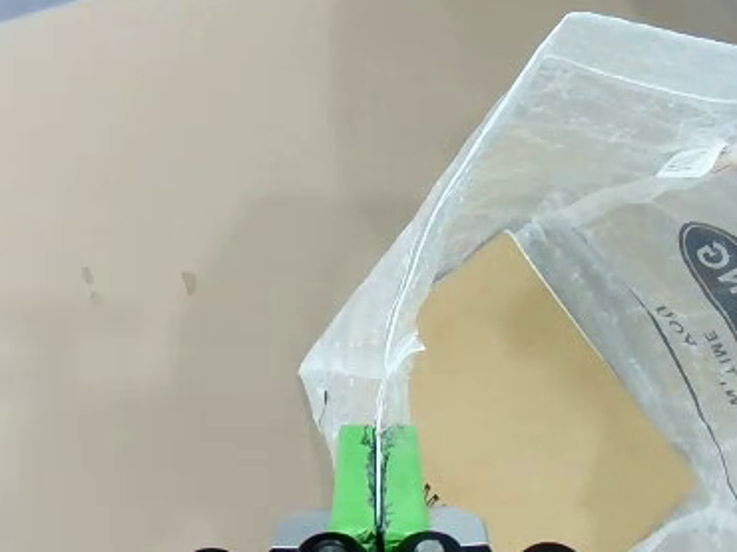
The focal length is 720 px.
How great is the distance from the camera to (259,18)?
17.28 inches

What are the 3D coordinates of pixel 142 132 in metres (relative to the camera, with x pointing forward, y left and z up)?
(0.416, 0.137, 0.087)

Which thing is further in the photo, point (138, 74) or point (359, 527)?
point (138, 74)

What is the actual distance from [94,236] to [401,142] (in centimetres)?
19.5

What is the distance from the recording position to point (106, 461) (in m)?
0.385

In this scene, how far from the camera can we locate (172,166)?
1.367ft

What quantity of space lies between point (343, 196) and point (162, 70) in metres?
0.139

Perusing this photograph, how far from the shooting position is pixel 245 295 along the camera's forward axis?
413 mm

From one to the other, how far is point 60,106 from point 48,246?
87 mm

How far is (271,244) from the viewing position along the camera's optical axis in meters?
0.420

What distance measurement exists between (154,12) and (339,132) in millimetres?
145

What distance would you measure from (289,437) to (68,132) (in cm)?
22.7

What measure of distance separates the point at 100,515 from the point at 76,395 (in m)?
0.070

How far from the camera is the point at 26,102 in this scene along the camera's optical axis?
0.406 meters

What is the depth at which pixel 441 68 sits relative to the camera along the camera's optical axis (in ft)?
1.492

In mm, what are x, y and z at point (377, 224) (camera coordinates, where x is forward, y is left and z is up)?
(433, -5, 31)

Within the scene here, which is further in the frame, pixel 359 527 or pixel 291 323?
pixel 291 323

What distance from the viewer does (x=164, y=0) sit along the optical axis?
1.411ft

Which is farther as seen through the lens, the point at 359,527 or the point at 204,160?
the point at 204,160

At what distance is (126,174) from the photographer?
411mm

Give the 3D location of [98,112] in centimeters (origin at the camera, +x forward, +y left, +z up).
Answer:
(41.4, 16.6, 10.0)
